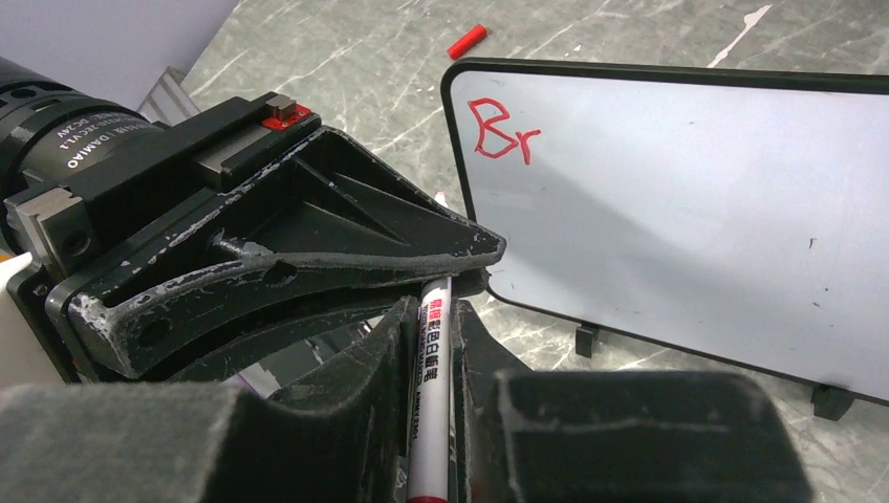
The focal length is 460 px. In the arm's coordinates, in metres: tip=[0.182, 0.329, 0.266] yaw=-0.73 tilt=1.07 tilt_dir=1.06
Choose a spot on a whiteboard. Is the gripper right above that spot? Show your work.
Whiteboard: pixel (677, 188)
Spot straight below the gripper: (554, 315)
Offset right in the picture ≈ 0.084 m
Offset up in the picture ≈ 0.062 m
Picture right, in the arm's axes = (cos(yaw), sin(yaw)) = (cos(-0.73), sin(-0.73)) = (0.745, -0.667)
Picture up, in the arm's axes = (-sin(yaw), cos(yaw)) = (0.667, 0.745)
Move = offset right × picture right + offset up × picture up = 0.084 × (0.745, -0.667) + 0.062 × (0.667, 0.745) = (0.104, -0.010) m
New position = tip + move = (0.182, 0.329) + (0.104, -0.010) = (0.286, 0.319) m
Length of the move = √(0.104² + (-0.010)²) = 0.104 m
Lined up (within 0.02 m)? 0.104 ≥ 0.02, so no
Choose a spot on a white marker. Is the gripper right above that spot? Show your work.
White marker: pixel (430, 432)
Spot straight below the gripper: (554, 315)
Offset right in the picture ≈ 0.013 m (measured parallel to the ground, though from here the point appears left of the landing spot)
Offset up in the picture ≈ -0.031 m
Picture right, in the arm's axes = (cos(yaw), sin(yaw)) = (cos(-0.73), sin(-0.73)) = (0.745, -0.667)
Picture up, in the arm's axes = (-sin(yaw), cos(yaw)) = (0.667, 0.745)
Move = offset right × picture right + offset up × picture up = 0.013 × (0.745, -0.667) + (-0.031) × (0.667, 0.745) = (-0.011, -0.032) m
New position = tip + move = (0.182, 0.329) + (-0.011, -0.032) = (0.171, 0.297) m
Length of the move = √((-0.011)² + (-0.032)²) = 0.034 m
Lined up (within 0.02 m)? 0.034 ≥ 0.02, so no
